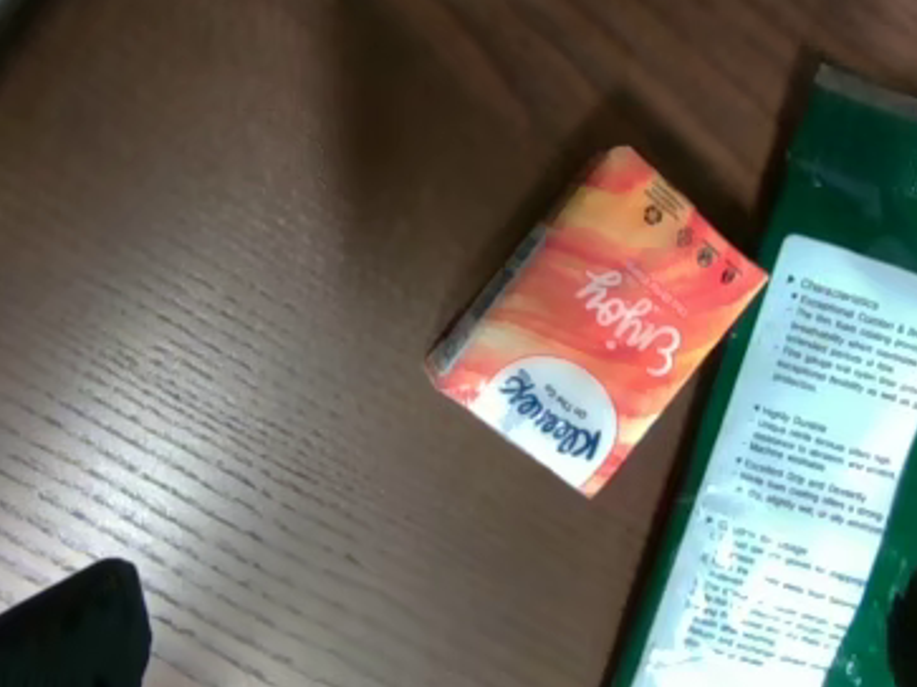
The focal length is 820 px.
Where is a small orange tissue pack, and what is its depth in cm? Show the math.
Pixel: (592, 327)
Endpoints: (503, 435), (691, 208)
Apparent size = √((691 - 503)² + (435 - 208)²) = 295 px
Real size ≈ 7.3 cm
Depth = focal length · real size / apparent size = 820 · 7.3 / 295 = 20.3 cm
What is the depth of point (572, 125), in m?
0.221
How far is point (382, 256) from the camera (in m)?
0.218
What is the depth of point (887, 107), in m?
0.230
